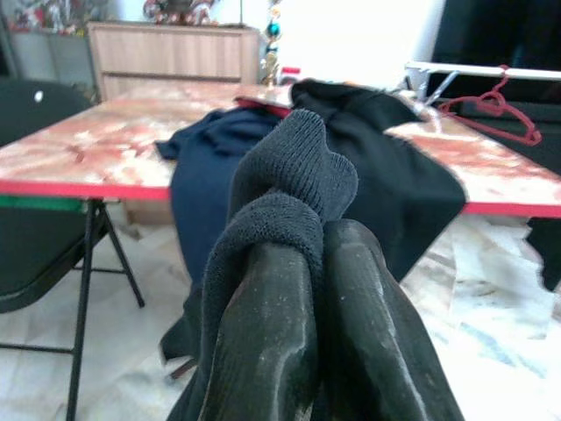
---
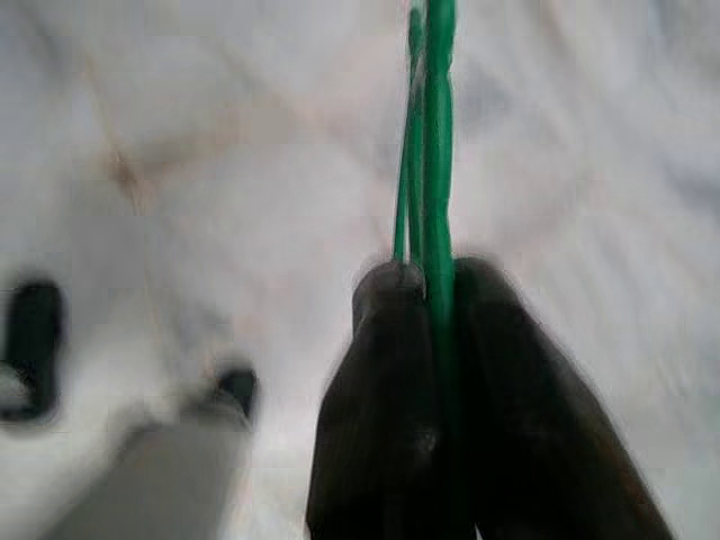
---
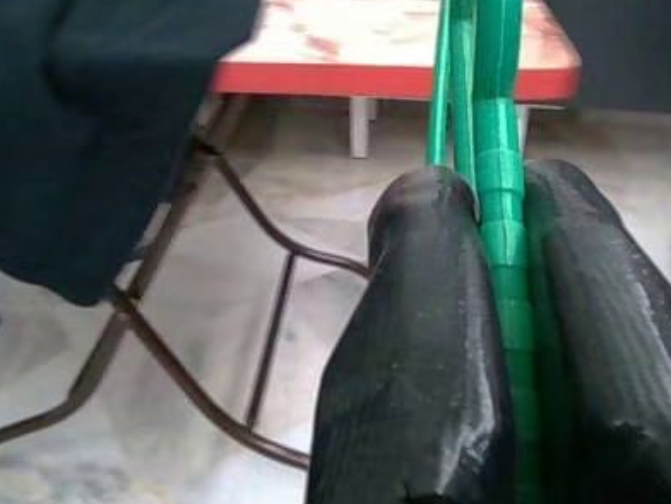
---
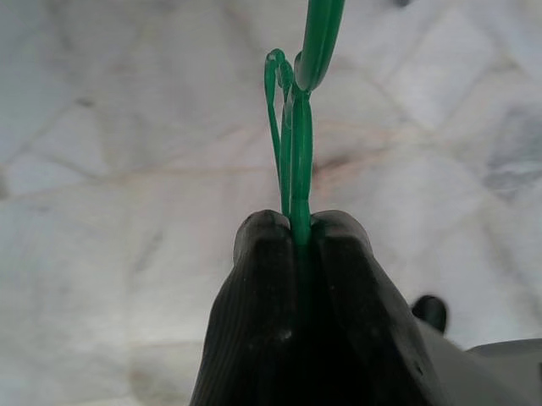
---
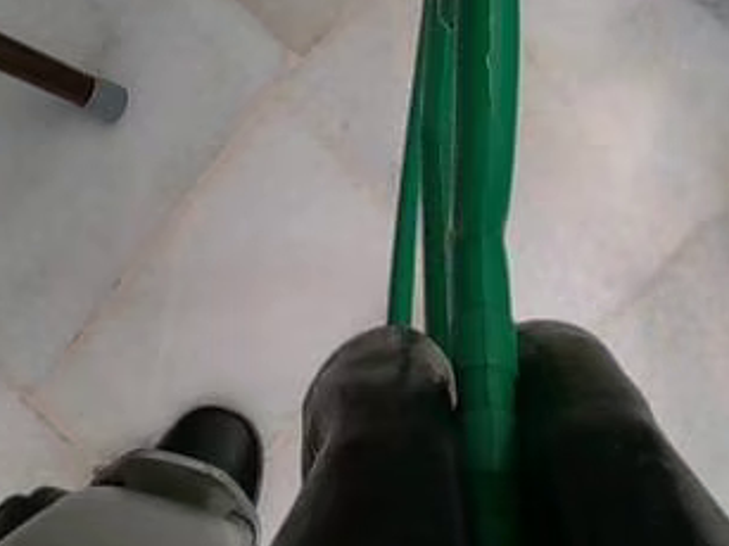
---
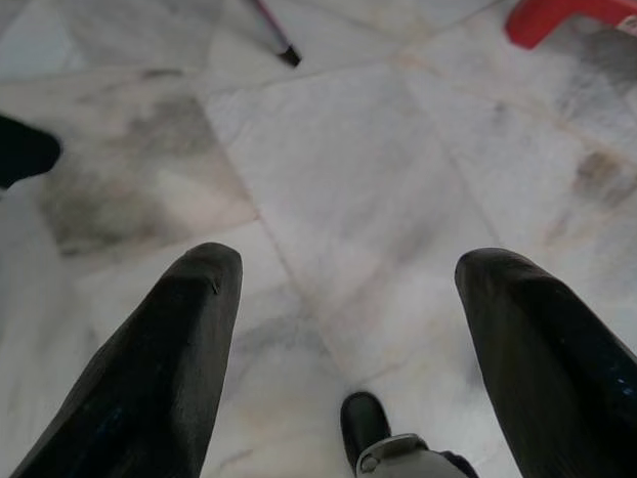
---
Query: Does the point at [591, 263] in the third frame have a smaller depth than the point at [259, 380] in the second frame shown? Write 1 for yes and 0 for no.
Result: 1
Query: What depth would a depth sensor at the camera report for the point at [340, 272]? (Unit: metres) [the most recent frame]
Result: 0.65 m.
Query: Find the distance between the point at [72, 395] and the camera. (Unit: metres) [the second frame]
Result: 0.58 m.
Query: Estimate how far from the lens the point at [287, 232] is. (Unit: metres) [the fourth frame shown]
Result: 0.08 m.
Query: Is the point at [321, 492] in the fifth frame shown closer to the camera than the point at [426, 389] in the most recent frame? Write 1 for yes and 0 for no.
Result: 1
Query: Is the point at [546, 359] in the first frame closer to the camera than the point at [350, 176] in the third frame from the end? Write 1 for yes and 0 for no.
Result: 0
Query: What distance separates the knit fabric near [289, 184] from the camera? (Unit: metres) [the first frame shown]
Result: 0.09 m.
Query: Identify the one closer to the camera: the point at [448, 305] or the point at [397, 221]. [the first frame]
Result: The point at [397, 221].
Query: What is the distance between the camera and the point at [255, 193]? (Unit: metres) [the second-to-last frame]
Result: 0.64 m.
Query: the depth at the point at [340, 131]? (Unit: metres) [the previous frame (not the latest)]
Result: 0.65 m.
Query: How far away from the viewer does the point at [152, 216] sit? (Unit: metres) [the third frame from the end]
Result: 0.64 m.
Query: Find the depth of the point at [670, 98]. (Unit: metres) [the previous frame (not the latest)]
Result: 0.68 m.
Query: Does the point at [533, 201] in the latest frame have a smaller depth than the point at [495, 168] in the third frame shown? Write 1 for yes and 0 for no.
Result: 0
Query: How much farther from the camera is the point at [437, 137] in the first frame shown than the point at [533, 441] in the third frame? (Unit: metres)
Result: 0.62 m.
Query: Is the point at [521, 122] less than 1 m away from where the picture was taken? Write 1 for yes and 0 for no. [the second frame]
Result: 1
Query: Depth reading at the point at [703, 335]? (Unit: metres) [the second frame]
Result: 0.81 m.
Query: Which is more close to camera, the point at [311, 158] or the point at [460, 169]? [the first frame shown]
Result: The point at [311, 158].
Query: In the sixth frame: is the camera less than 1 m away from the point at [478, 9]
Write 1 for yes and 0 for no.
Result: 1
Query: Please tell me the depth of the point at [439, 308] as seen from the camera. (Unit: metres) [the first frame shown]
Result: 1.31 m.
